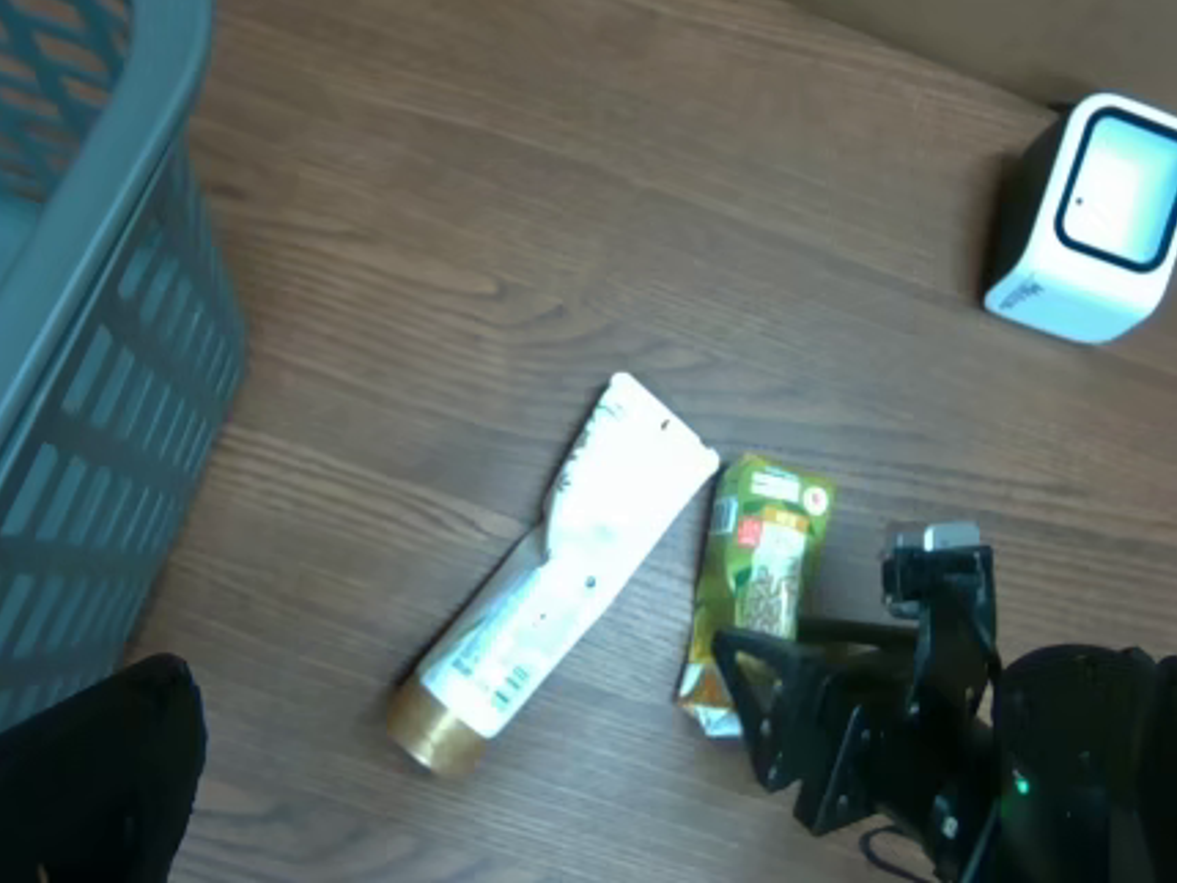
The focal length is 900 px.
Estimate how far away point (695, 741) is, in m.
0.464
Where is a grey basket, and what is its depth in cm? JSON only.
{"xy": [6, 322], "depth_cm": 19.5}
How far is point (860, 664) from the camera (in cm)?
37.8
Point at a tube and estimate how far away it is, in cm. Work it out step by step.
Position in the image: (640, 462)
Endpoints: (406, 748), (670, 415)
Size in pixels = √((670 − 406)² + (748 − 415)²) = 425 px
Real size ≈ 20.6 cm
Distance = focal length × real size / size in pixels = 900 × 20.6 / 425 = 43.6 cm
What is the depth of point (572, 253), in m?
0.514
